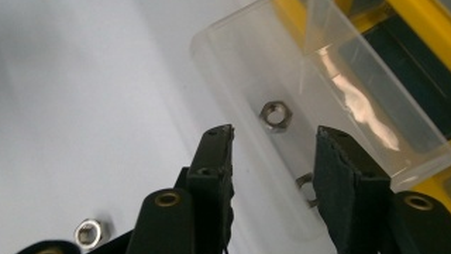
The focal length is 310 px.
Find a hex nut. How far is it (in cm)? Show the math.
Position in the image: (274, 107)
Endpoints: (265, 105), (287, 127)
Span in the image = sqrt((287 - 265)^2 + (127 - 105)^2) = 31 px
Actual span: about 2.1 cm
Depth = focal length * actual span / span in the image = 310 * 2.1 / 31 = 21.0 cm
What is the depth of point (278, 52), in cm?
27.1
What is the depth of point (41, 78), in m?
0.291
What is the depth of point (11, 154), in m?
0.267
